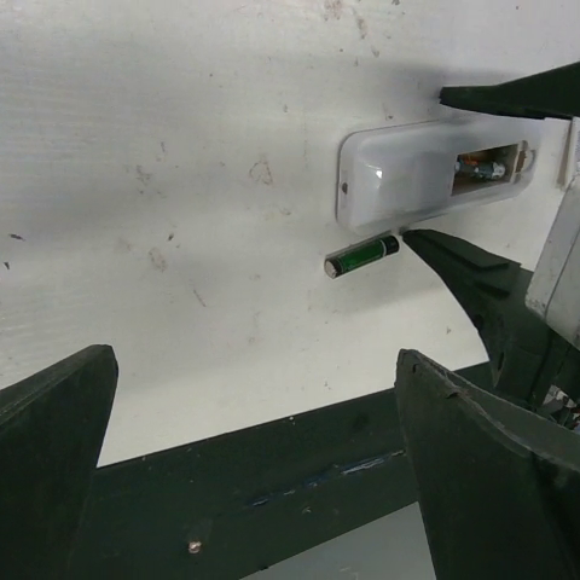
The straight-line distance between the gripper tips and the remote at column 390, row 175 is 5.2in.
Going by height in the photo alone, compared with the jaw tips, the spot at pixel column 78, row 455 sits lower.
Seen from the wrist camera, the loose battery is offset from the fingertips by 2.0in to the right.
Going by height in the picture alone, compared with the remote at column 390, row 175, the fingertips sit lower.
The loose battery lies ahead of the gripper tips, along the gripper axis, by 4.3in.
